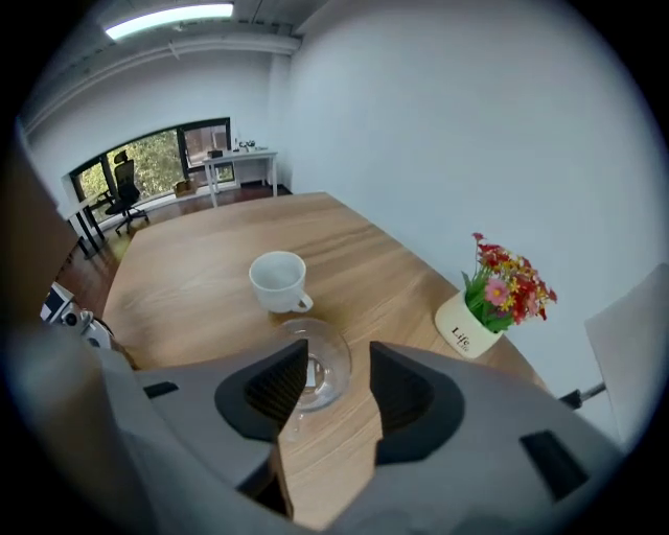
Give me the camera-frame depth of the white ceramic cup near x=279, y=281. Depth: 259 mm.
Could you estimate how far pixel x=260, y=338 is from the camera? About 211 mm from the camera.
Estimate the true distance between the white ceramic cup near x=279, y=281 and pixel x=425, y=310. It's about 293 mm.
